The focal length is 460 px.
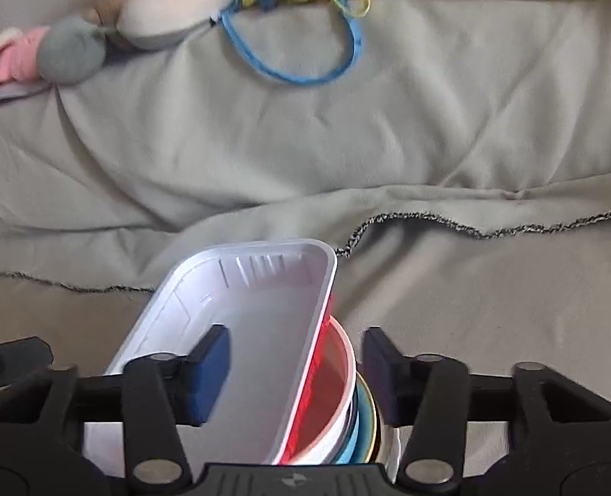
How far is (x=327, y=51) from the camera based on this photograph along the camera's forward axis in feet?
1.70

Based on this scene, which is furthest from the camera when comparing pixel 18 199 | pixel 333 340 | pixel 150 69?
pixel 18 199

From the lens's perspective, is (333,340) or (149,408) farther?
(333,340)

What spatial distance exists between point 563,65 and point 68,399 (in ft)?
1.88

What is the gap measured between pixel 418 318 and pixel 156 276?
0.35 m

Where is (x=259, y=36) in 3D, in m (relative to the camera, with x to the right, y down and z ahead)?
(-0.057, -0.263, 0.530)

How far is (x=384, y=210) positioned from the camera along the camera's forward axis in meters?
0.53

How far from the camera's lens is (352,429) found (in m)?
0.25

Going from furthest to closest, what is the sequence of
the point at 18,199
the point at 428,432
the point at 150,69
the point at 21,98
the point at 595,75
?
the point at 18,199 > the point at 21,98 > the point at 150,69 > the point at 595,75 > the point at 428,432

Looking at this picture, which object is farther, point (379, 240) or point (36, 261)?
point (36, 261)

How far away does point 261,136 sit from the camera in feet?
1.93

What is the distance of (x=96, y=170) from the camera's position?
679mm

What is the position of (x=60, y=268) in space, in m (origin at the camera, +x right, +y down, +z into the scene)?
(-0.394, 0.036, 0.672)

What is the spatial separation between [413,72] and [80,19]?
0.47 meters

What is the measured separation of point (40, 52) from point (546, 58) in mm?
679

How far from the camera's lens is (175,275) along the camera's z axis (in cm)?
29.6

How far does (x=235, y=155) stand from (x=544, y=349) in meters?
0.45

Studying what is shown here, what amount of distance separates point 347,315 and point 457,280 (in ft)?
0.39

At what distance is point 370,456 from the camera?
257 mm

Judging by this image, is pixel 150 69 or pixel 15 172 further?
pixel 15 172

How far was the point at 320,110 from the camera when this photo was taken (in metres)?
0.56

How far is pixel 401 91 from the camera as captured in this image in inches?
20.34

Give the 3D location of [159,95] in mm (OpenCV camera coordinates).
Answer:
(-196, -203, 573)
